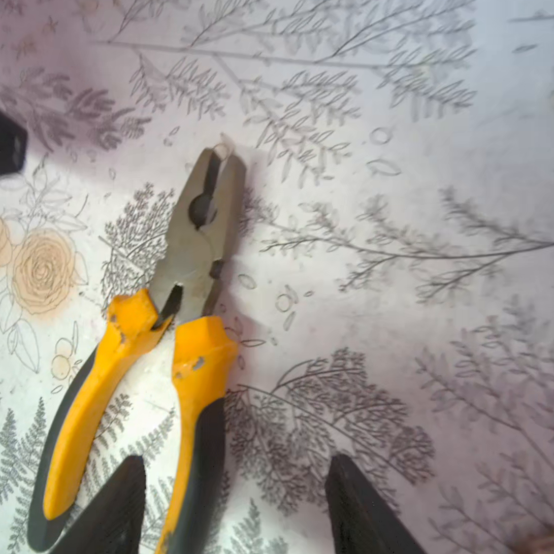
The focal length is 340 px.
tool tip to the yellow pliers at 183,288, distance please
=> about 2.5 inches
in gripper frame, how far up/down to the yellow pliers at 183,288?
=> 1.1 inches up
